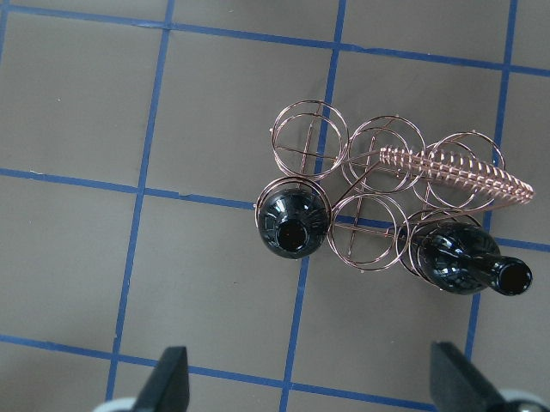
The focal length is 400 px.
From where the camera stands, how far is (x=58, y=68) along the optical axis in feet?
1.888

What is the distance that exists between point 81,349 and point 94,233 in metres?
0.166

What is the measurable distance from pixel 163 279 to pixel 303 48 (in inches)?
15.00

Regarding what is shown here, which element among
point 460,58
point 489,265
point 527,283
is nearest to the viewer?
point 527,283

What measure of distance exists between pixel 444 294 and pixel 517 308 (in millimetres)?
101

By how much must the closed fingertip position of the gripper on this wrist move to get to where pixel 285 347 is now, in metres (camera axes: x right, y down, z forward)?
(0.001, 0.139, 0.396)

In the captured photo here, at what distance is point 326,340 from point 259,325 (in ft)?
0.312

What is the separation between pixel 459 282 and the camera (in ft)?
1.234

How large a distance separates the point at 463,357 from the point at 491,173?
5.45 inches

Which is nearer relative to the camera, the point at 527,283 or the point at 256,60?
the point at 527,283

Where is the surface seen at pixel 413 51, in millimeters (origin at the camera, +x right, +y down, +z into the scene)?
(191, -215, 556)

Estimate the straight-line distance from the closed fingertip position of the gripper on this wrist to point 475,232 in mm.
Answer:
295

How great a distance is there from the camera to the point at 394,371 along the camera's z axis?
54.9cm

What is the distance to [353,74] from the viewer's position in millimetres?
559

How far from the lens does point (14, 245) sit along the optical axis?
57.4cm

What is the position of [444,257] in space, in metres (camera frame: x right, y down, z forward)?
(0.162, 0.050, 0.387)

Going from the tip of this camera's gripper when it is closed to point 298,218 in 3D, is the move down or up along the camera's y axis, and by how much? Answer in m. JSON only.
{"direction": "up", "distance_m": 0.048}

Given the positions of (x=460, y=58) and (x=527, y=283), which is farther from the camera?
(x=460, y=58)

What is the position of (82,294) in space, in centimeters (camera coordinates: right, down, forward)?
(-27.7, 12.7, 56.9)

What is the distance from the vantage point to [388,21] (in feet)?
1.831

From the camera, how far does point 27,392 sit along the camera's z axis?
0.570 metres

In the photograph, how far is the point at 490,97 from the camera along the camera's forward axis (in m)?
0.551

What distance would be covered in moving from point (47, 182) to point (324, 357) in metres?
0.465

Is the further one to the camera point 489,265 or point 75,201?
point 75,201

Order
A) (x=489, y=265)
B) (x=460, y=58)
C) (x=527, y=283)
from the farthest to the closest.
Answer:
1. (x=460, y=58)
2. (x=489, y=265)
3. (x=527, y=283)

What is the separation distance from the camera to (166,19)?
57.0cm

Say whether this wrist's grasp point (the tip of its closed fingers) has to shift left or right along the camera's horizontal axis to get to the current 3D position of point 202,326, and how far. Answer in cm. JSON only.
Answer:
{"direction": "left", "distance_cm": 11.6}
